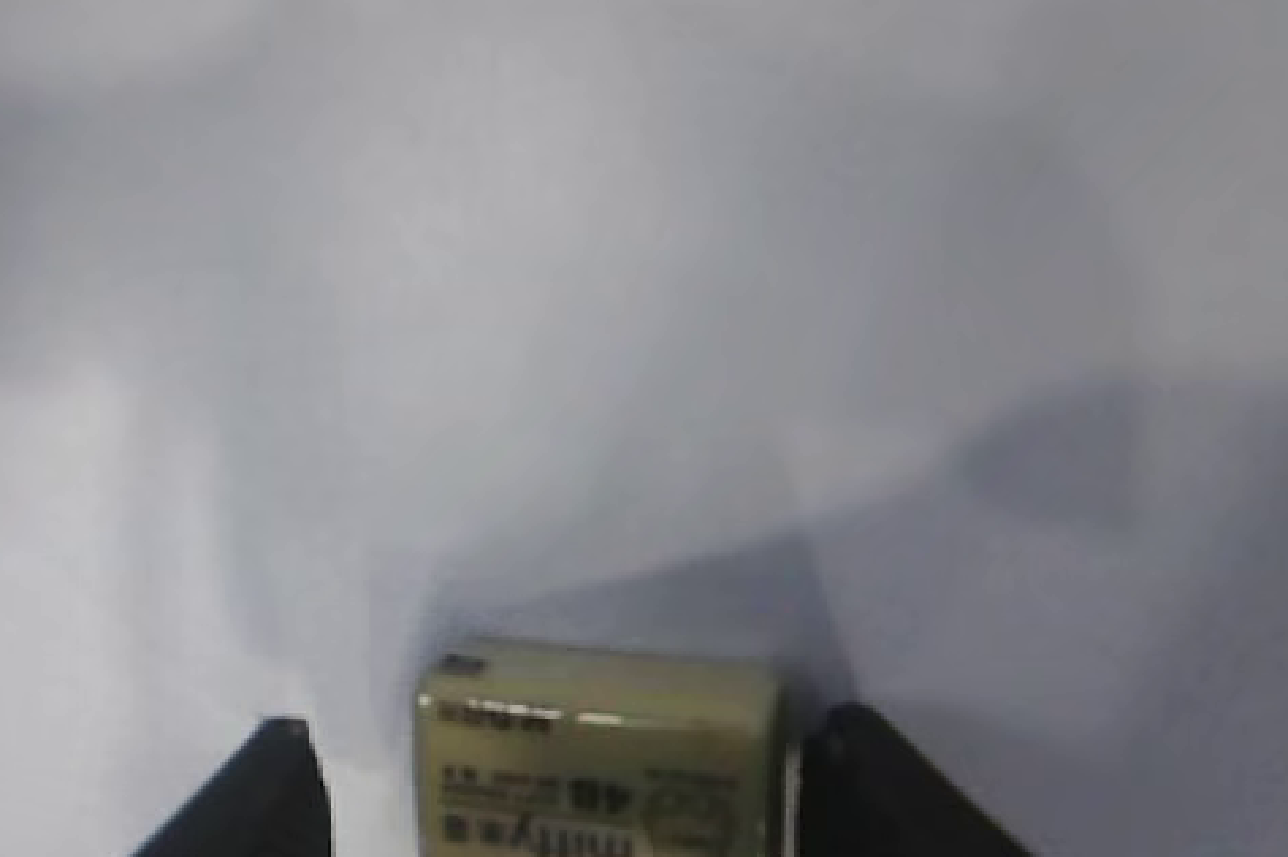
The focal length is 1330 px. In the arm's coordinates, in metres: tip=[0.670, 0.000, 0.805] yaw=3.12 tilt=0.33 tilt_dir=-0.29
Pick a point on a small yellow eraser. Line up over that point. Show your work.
Small yellow eraser: at (600, 798)
Where the gripper would land: (559, 752)
Offset right in the picture: about 0.007 m
Offset up in the picture: about 0.002 m
Picture right, in the arm's axes = (cos(yaw), sin(yaw)) = (cos(3.12), sin(3.12)) = (-1.000, 0.022)
Picture up, in the arm's axes = (-sin(yaw), cos(yaw)) = (-0.022, -1.000)
Move = offset right * picture right + offset up * picture up = 0.007 * (-1.000, 0.022) + 0.002 * (-0.022, -1.000) = (-0.007, -0.002) m
Target = tip + move = (0.670, 0.000) + (-0.007, -0.002) = (0.663, -0.002) m
Length of the move = sqrt((-0.007)^2 + (-0.002)^2) = 0.007 m
Lined up to begin with (within 0.02 m)? 0.007 < 0.02, so yes
